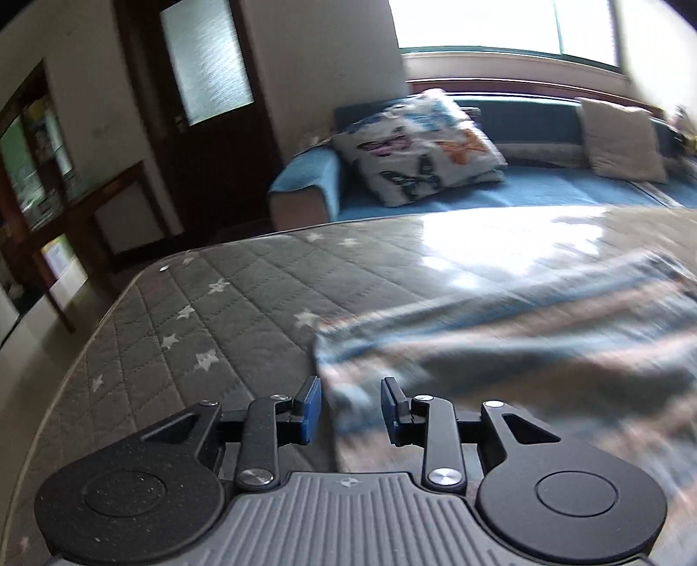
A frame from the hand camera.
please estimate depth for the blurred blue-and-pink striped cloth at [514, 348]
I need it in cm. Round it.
~22 cm.
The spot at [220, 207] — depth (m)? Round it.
~2.06 m.
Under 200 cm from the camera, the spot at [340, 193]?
Yes.
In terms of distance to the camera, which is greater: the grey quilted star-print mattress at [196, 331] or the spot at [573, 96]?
The spot at [573, 96].
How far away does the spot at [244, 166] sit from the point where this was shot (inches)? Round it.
~73 in.
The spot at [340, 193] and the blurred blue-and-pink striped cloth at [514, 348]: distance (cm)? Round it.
~113 cm.
